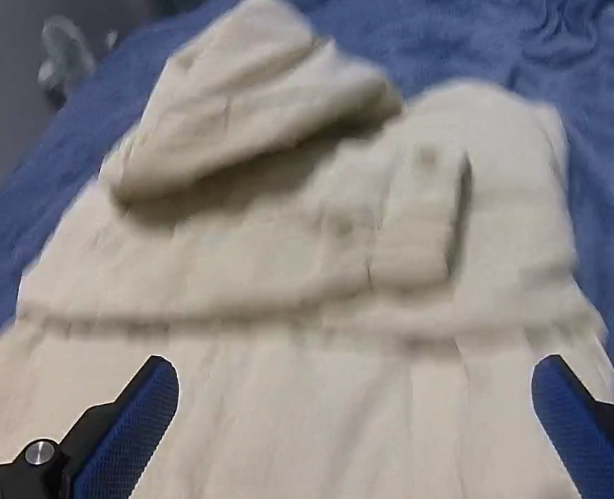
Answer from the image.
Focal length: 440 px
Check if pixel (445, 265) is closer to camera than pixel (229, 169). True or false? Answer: true
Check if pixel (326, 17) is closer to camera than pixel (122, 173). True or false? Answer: false
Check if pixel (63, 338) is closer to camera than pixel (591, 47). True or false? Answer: true
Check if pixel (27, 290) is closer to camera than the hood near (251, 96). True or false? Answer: false
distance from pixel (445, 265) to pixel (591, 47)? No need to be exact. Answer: 49 cm
